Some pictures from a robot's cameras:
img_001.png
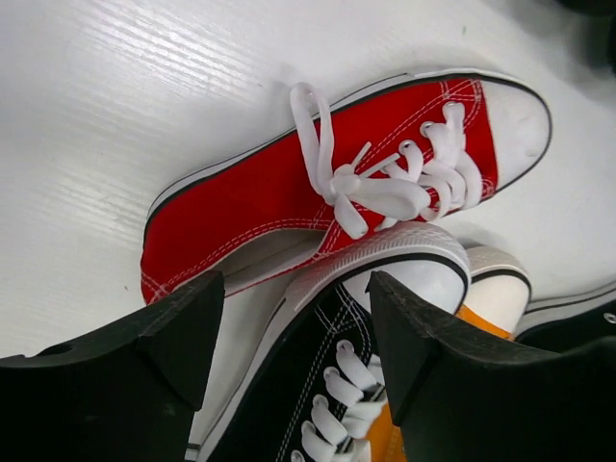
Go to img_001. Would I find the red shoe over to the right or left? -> right
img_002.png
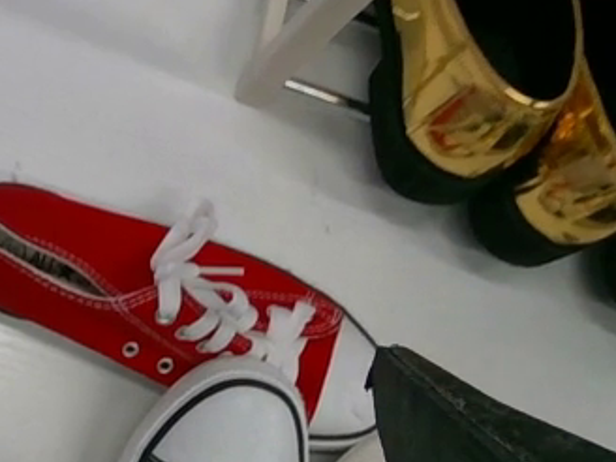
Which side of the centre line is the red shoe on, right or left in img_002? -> left
